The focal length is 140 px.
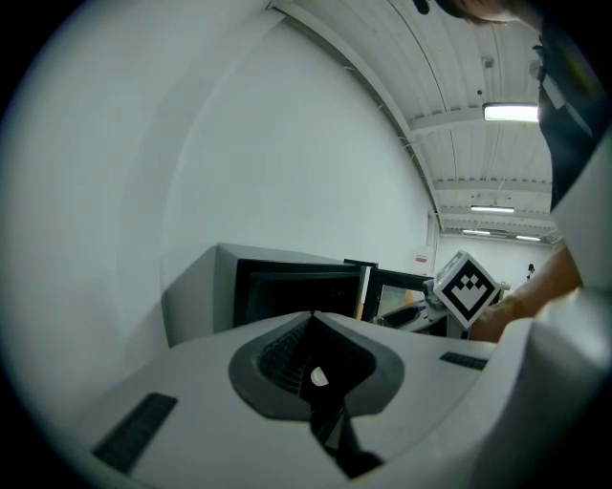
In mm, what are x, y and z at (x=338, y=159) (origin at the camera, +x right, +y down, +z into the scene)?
(181, -521, 826)

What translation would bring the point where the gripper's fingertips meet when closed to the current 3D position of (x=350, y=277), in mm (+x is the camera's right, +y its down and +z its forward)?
(118, 56, 315)

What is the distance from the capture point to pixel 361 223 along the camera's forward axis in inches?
40.67

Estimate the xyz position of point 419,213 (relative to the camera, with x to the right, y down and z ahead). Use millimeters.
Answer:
(1979, -512, 2211)

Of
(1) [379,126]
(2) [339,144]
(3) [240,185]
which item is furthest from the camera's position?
(1) [379,126]

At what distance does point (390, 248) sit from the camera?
4.693 feet

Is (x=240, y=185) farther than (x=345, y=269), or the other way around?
(x=240, y=185)

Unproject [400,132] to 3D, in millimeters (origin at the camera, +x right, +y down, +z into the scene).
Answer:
(1257, -1520, 1515)

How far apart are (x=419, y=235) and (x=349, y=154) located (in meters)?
2.284

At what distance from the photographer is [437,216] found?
12.197ft

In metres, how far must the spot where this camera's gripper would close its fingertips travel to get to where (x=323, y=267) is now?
0.209

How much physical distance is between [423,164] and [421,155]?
28.1 centimetres

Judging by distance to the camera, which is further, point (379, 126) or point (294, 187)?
point (379, 126)

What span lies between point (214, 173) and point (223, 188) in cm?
6.5

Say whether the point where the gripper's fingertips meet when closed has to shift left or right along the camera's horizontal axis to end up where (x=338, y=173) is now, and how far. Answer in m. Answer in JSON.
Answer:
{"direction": "right", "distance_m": 0.177}

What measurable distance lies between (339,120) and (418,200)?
216.1cm

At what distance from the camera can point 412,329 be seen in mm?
156

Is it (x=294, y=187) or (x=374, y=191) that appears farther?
(x=374, y=191)

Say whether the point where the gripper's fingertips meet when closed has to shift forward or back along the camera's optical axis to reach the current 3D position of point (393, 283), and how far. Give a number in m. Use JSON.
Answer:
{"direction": "forward", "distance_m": 0.261}

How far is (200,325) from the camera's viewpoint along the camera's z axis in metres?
0.438

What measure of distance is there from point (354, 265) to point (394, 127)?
217.6cm

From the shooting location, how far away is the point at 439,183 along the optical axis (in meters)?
2.494

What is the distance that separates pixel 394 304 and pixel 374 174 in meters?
1.108

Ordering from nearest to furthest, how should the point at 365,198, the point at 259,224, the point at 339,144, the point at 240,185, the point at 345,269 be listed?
the point at 345,269
the point at 240,185
the point at 259,224
the point at 339,144
the point at 365,198

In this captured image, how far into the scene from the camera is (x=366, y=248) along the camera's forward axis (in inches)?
43.48

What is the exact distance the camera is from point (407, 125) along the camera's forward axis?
1.303 m

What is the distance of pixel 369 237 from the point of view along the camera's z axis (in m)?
1.118
